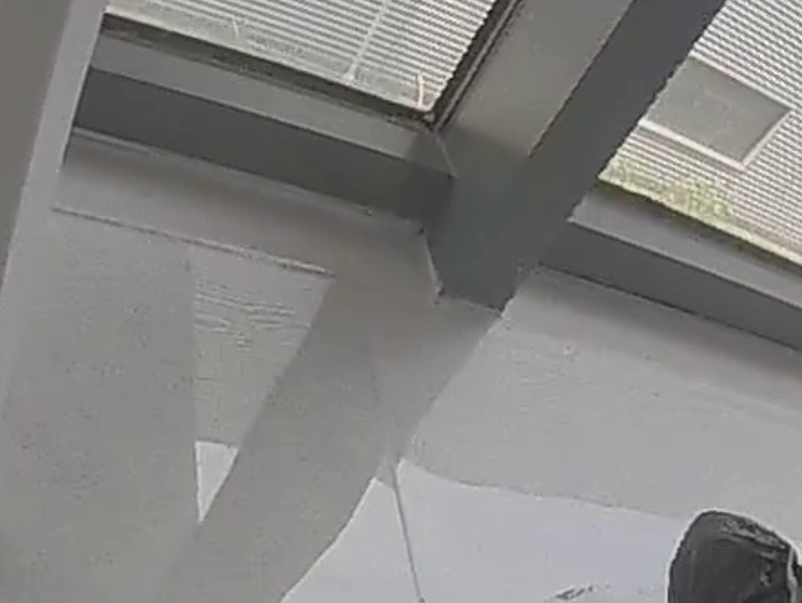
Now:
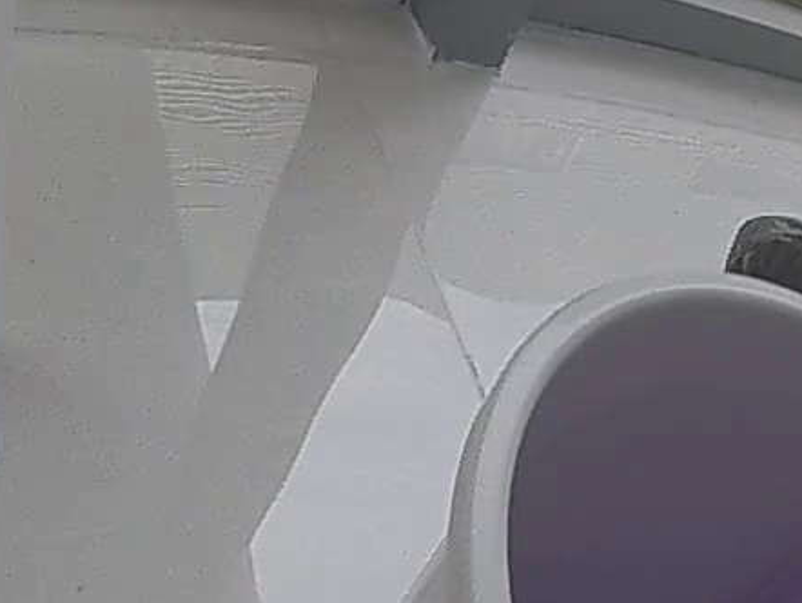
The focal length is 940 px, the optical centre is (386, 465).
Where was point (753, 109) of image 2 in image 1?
[742, 370]
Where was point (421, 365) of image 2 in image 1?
[376, 602]
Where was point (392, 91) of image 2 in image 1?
[395, 322]
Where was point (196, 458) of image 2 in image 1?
out of view
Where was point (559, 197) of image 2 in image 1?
[538, 445]
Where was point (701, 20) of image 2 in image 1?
[703, 279]
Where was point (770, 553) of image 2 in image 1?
out of view
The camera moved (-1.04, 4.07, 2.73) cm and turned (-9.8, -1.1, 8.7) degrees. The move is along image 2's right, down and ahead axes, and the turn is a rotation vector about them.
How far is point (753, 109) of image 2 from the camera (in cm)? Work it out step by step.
In image 1: (742, 370)
Lens distortion: too large to triangulate
Depth by eye ~ 84.4 cm
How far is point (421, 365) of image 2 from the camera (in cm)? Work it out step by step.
In image 1: (376, 602)
Lens distortion: small
Without the rotation = (376, 602) rotated by (9.8, 1.1, -8.7) degrees = (403, 439)
Shift in y = 439 - 365 = 74 px
Pixels from centre = 439 - 465 = -26 px
Depth = (focal length * move down - pixels from centre * move ahead) / shift = (940 * 4.07 - (-26) * 2.73) / 74 = (3825.8 - (-70.98)) / 74 = 3896.78 / 74 = 52.7 cm
